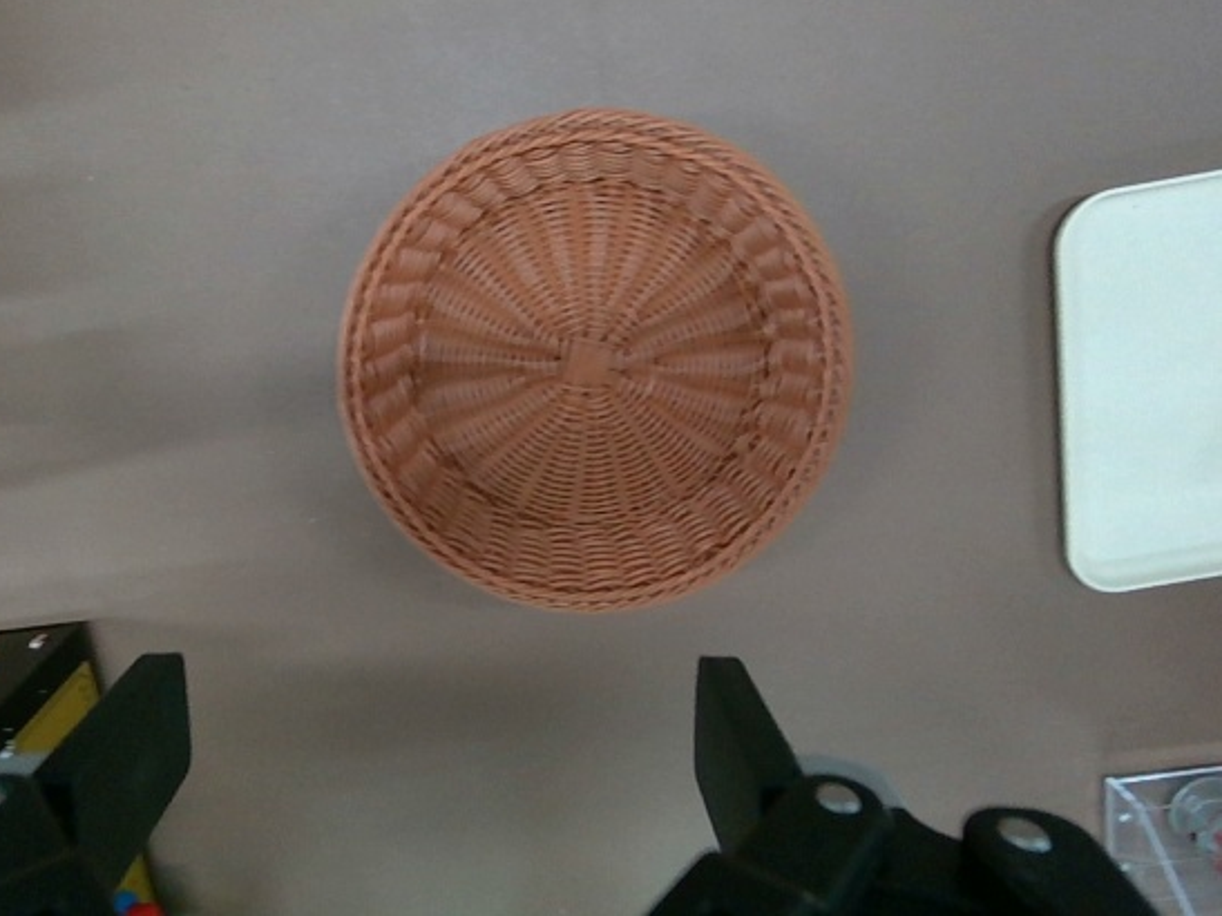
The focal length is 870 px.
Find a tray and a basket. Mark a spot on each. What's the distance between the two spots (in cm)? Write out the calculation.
Tray: at (1147, 380), depth: about 54.8 cm
Basket: at (593, 358), depth: about 53.4 cm
Gap across the image: about 35.5 cm
Depth gap = 54.8 - 53.4 = 1.4 cm
Distance = sqrt(gap across the image^2 + depth gap^2) = sqrt(35.5^2 + 1.4^2) = 35.5 cm
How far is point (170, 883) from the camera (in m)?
0.64
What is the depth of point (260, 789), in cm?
62.1
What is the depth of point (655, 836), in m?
0.63
